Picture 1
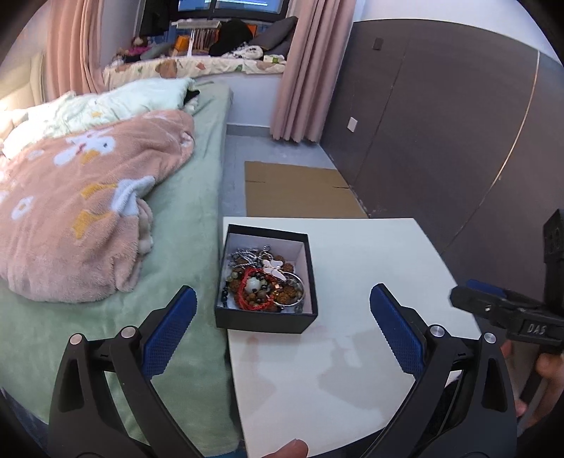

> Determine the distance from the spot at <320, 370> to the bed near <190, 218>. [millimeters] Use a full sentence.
The Euclidean distance from the spot at <320, 370> to the bed near <190, 218> measures 306 mm.
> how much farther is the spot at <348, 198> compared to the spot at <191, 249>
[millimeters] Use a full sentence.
From the camera, the spot at <348, 198> is more distant than the spot at <191, 249> by 1001 mm.
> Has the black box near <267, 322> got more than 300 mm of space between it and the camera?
No
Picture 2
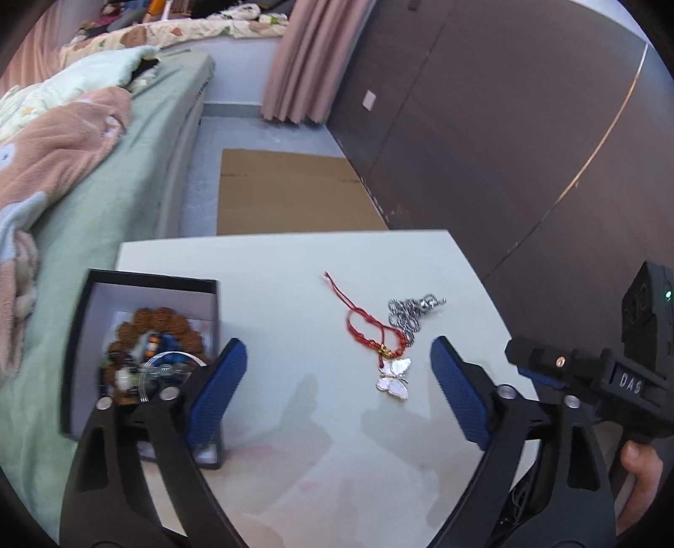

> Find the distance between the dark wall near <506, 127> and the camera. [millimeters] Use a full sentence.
In this image, the depth of the dark wall near <506, 127> is roughly 552 mm.
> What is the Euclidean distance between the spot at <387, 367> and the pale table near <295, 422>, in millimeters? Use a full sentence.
The straight-line distance between the spot at <387, 367> and the pale table near <295, 422> is 98 mm.
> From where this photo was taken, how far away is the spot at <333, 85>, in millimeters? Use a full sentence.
From the viewpoint of this photo, the spot at <333, 85> is 1298 mm away.
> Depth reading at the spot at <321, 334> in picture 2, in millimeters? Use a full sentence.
The distance from the camera to the spot at <321, 334> in picture 2 is 225 mm.
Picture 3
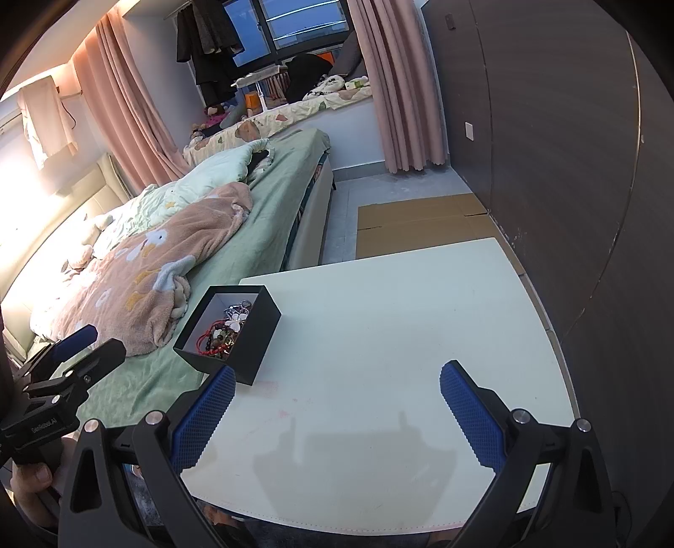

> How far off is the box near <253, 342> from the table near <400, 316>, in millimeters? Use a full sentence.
The straight-line distance between the table near <400, 316> and the box near <253, 342> is 186 mm.
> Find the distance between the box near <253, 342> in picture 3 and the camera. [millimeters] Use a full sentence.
The depth of the box near <253, 342> in picture 3 is 306 mm.
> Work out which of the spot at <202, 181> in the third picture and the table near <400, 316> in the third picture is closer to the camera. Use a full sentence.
Of the spot at <202, 181> in the third picture and the table near <400, 316> in the third picture, the camera is closer to the table near <400, 316> in the third picture.
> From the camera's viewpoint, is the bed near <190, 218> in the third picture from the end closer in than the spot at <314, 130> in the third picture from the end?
Yes
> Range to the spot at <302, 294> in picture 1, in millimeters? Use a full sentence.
Judging by eye, the spot at <302, 294> in picture 1 is 257 mm from the camera.
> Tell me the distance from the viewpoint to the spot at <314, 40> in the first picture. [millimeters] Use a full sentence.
The depth of the spot at <314, 40> in the first picture is 1104 mm.
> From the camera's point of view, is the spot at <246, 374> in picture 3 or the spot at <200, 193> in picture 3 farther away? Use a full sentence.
Looking at the spot at <200, 193> in picture 3 and the spot at <246, 374> in picture 3, the one further back is the spot at <200, 193> in picture 3.
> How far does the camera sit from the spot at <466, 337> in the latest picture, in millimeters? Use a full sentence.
Measured from the camera, the spot at <466, 337> in the latest picture is 266 mm away.
